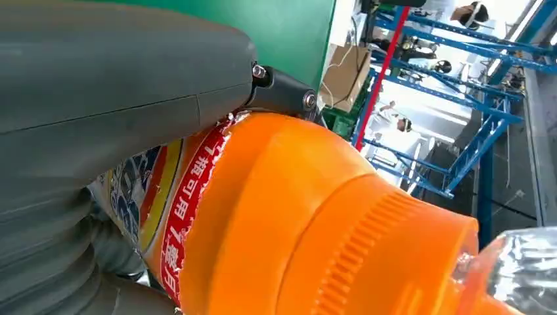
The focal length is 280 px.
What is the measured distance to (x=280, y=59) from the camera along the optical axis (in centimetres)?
71.1

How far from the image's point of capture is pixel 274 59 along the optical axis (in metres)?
0.680

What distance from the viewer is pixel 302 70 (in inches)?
34.50

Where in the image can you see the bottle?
(296, 216)

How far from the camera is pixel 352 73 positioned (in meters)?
1.091

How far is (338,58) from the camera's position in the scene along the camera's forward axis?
3.498ft
